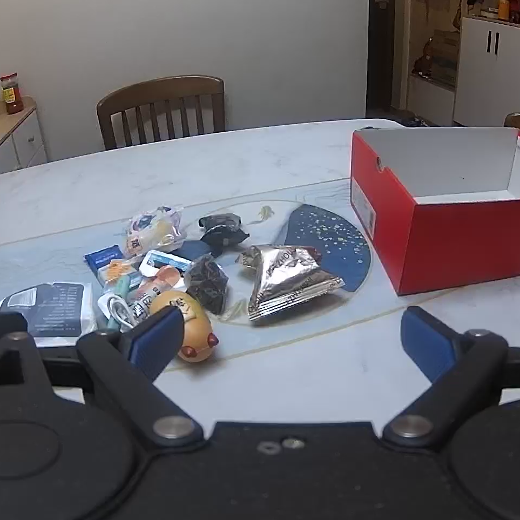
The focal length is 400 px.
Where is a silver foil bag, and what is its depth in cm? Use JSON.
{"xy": [290, 278], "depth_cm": 38.2}
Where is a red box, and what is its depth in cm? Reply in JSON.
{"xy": [454, 207], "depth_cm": 35.4}
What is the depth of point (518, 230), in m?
0.38
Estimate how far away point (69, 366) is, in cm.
7.6
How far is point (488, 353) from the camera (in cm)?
8.2
